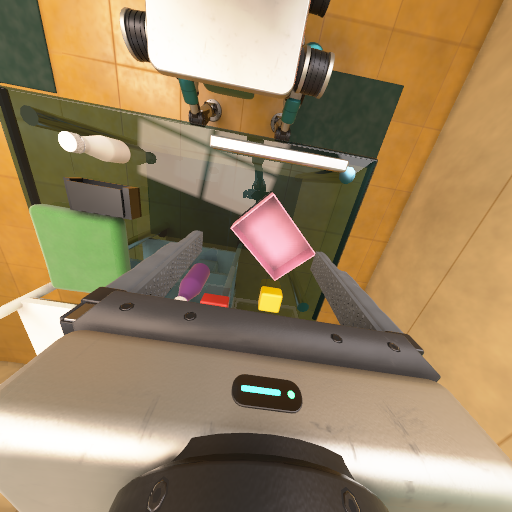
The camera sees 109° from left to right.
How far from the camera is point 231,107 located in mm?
1002

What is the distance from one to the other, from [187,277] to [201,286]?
0.045 m

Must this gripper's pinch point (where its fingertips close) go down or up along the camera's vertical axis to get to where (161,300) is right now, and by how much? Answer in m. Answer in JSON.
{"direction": "down", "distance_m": 0.024}

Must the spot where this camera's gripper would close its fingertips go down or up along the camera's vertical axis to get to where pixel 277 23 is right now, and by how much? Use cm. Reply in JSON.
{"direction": "up", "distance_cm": 51.1}

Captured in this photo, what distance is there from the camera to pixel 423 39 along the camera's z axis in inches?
34.66

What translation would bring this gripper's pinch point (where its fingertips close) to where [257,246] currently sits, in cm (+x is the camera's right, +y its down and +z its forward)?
(0.2, -2.3, 34.3)

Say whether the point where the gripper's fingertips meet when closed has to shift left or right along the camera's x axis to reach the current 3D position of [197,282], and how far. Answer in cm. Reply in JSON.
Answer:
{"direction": "left", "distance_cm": 16.2}

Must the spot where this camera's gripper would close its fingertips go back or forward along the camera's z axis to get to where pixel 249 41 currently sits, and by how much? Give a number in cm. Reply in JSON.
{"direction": "forward", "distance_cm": 20.5}

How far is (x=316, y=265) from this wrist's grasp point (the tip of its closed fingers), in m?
0.066

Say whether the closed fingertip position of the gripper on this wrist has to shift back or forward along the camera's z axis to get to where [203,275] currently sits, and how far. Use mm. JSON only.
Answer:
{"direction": "forward", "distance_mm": 324}

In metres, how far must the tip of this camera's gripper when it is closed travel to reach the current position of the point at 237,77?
0.488

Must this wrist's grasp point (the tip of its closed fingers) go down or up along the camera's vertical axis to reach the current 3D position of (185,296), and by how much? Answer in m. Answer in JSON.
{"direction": "down", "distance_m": 0.105}

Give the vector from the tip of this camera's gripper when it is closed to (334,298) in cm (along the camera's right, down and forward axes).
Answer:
(6.1, 4.0, -6.2)

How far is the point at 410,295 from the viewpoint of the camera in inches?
41.10

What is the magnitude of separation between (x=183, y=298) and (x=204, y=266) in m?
0.153

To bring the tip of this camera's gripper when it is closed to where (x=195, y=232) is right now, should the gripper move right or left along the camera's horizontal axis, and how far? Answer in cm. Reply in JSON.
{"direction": "left", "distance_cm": 6.7}

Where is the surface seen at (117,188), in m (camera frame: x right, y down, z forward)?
(-0.376, -0.183, 0.490)

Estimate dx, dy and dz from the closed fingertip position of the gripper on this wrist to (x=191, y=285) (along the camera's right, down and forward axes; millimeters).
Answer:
(-173, 83, 266)

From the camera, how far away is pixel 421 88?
95.2 centimetres
